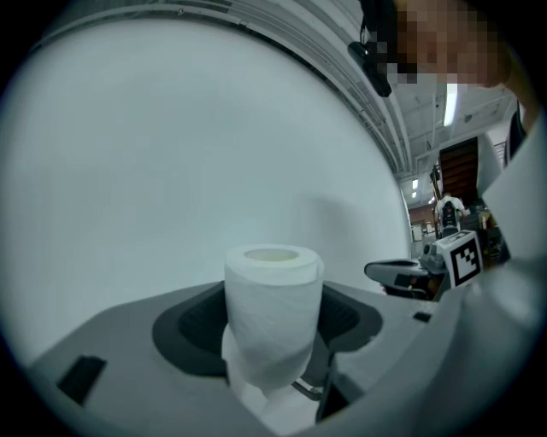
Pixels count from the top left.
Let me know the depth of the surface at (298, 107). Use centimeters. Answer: 33.4 centimeters
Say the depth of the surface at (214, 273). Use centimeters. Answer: 14.0 centimeters
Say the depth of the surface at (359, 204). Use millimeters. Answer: 408 millimeters
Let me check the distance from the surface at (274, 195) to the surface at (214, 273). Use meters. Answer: 0.144 meters
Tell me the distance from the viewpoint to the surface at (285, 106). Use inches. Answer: 11.4 inches
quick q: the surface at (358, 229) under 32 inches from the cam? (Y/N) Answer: Y
